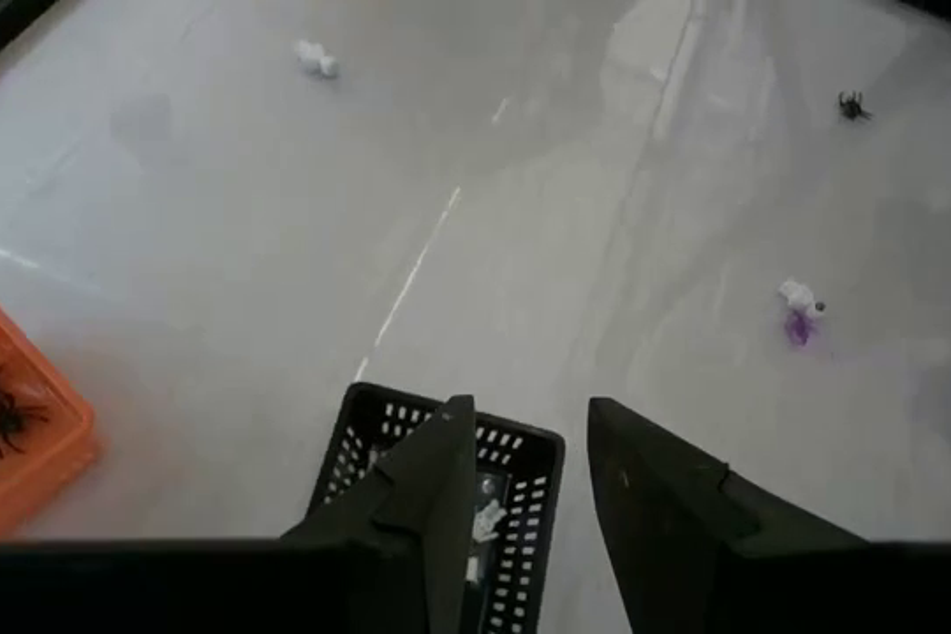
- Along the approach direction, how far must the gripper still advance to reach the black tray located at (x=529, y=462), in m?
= 0.167
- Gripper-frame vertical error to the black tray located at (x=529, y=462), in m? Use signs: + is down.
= 0.120
